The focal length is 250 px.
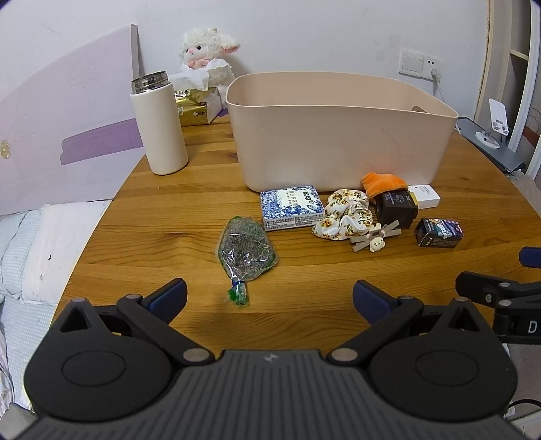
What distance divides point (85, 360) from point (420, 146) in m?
0.31

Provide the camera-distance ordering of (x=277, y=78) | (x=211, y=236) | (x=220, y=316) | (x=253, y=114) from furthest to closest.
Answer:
1. (x=277, y=78)
2. (x=211, y=236)
3. (x=253, y=114)
4. (x=220, y=316)

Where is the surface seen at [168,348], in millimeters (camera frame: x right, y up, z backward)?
(-30, -37, -61)

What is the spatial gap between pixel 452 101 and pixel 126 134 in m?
1.05

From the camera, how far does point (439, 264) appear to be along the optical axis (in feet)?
0.69

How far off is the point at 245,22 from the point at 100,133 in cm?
50.9

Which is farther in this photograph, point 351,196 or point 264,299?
point 351,196

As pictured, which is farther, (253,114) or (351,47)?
(351,47)

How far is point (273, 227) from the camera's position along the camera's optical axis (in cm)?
25.0

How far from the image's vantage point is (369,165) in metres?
0.26

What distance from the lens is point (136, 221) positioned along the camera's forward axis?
0.28m

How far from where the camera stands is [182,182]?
0.33m

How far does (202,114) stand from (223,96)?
0.10 m

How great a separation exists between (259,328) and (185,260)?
10.0 centimetres

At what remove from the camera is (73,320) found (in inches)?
2.68

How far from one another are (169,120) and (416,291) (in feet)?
1.15

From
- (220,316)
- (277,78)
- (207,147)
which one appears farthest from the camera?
(207,147)

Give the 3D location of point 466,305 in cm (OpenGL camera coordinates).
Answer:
(7.7, -3.4, -7.4)

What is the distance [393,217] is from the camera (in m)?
0.24

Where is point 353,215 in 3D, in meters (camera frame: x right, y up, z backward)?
(0.078, 0.004, -0.236)

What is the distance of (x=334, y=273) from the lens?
0.21 m

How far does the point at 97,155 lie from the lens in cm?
61.6
